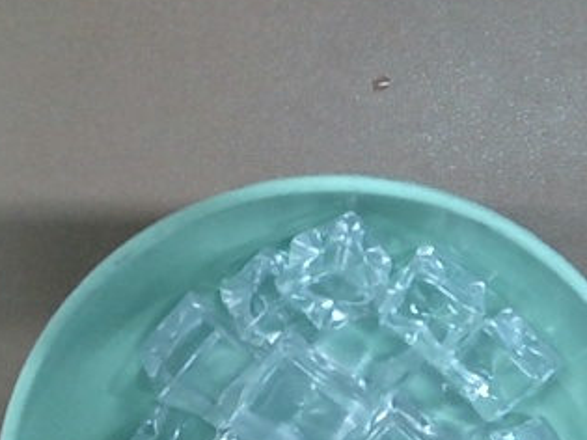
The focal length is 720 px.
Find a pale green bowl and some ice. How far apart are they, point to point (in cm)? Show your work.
Pale green bowl: pixel (75, 409), depth ≈ 15.7 cm
Ice: pixel (336, 275), depth ≈ 16.1 cm
Difference across the image ≈ 6.4 cm
Depth difference = 16.1 − 15.7 = 0.4 cm
Distance = √(difference across the image² + depth difference²) = √(6.4² + 0.4²) = 6.4 cm
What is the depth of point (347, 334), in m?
0.165
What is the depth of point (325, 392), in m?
0.164
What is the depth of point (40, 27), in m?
0.183
